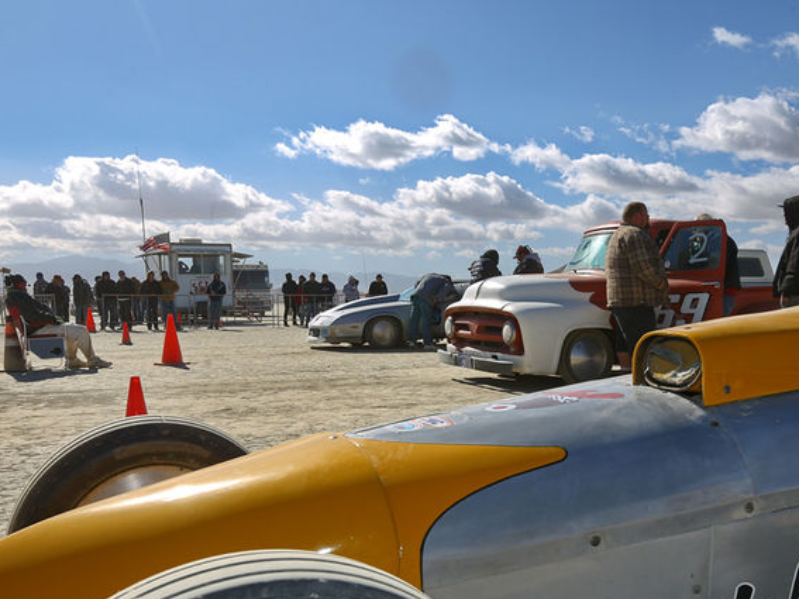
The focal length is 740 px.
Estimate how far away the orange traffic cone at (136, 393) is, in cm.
519.1
